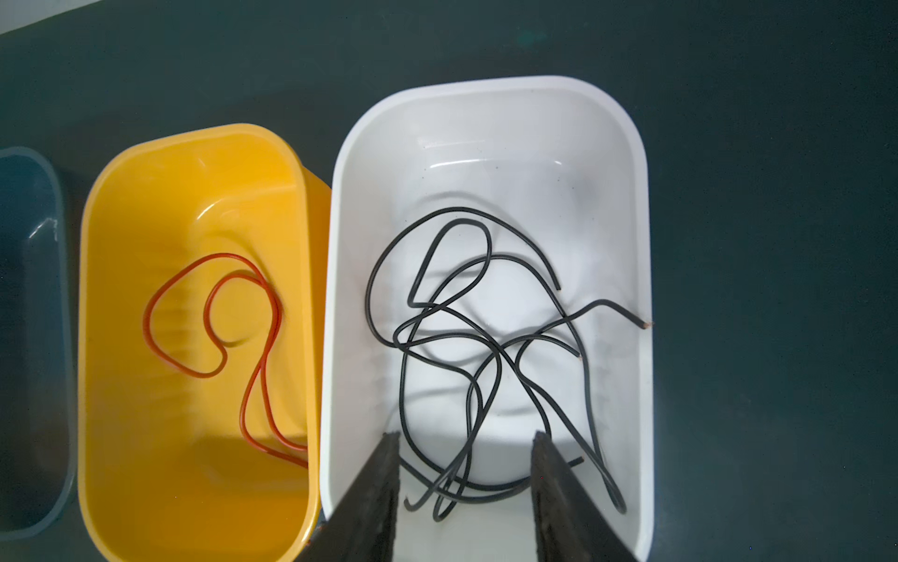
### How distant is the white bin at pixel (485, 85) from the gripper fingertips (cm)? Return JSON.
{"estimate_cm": 17.2}

